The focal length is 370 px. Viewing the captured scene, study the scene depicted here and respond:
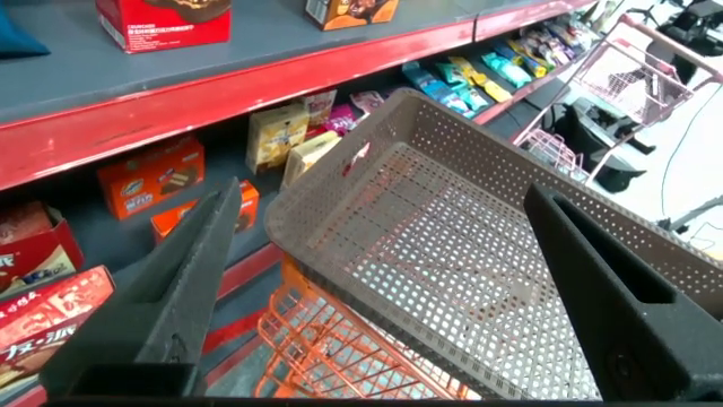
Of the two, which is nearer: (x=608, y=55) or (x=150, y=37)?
(x=150, y=37)

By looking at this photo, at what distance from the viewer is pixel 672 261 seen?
1.613ft

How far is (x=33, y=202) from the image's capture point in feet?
1.694

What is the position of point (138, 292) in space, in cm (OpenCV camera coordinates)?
(-4.6, 1.9, 7.6)

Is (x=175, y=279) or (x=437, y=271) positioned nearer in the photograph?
(x=175, y=279)

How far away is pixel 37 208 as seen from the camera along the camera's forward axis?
514 mm

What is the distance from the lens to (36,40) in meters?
0.278

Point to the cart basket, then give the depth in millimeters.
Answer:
[452,236], 482 millimeters

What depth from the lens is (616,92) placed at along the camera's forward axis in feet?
5.148

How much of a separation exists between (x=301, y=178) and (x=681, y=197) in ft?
8.954

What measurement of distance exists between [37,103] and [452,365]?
36.3 centimetres

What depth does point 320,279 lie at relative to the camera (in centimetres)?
33.8

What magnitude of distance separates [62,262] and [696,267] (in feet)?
2.936

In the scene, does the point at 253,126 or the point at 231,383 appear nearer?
the point at 253,126

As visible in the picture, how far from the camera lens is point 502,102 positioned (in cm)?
134.5

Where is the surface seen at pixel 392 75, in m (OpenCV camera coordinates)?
(0.108, -0.419, 1.225)

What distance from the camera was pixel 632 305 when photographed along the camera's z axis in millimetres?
75

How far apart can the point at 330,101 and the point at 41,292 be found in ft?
2.122
